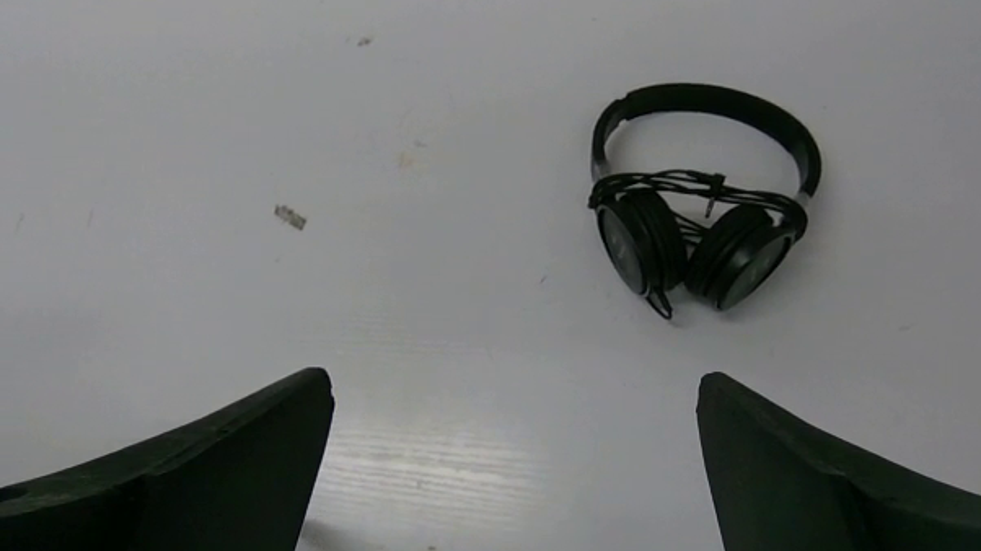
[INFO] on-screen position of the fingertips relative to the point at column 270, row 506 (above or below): Above.
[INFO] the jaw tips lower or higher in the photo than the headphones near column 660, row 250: Lower.
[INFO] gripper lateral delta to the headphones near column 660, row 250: Right by 8.0 centimeters.
